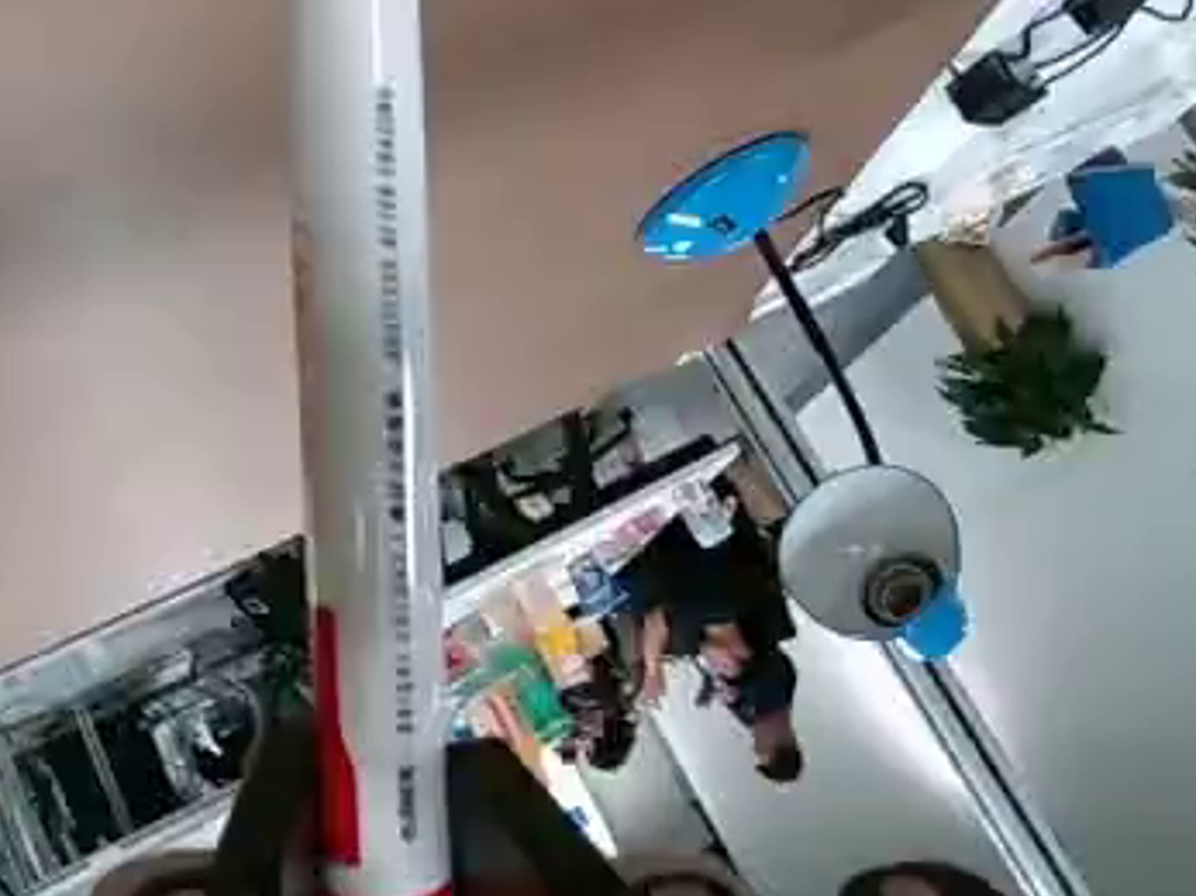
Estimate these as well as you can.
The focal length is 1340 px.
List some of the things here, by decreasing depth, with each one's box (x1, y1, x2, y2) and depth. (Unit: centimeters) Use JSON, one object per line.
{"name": "black power adapter", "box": [948, 52, 1044, 128], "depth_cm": 105.0}
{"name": "blue desk lamp", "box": [638, 131, 969, 662], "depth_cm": 81.3}

